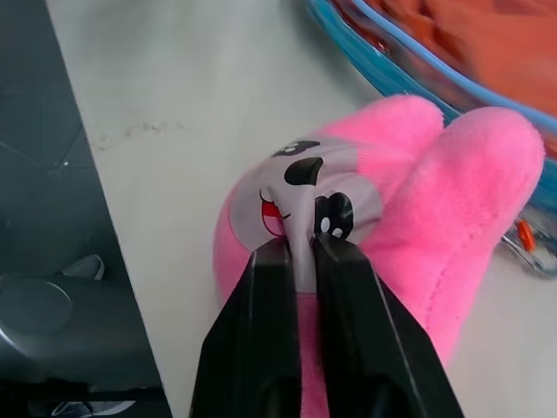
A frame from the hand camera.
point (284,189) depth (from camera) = 10 cm
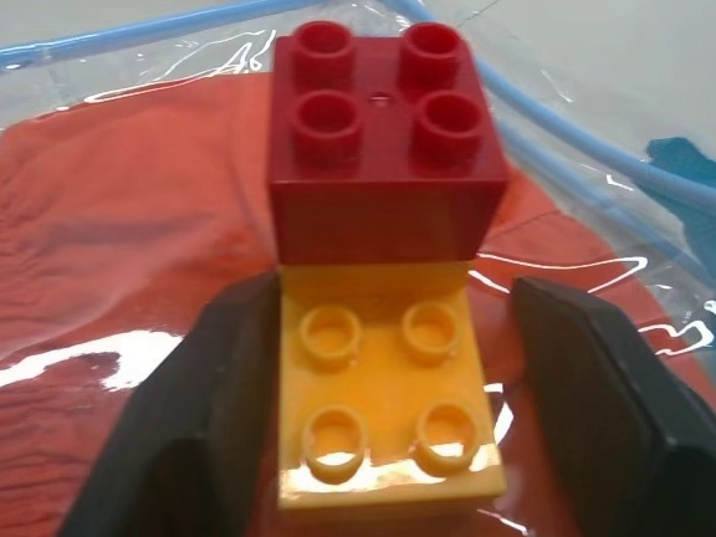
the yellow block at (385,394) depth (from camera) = 8 cm
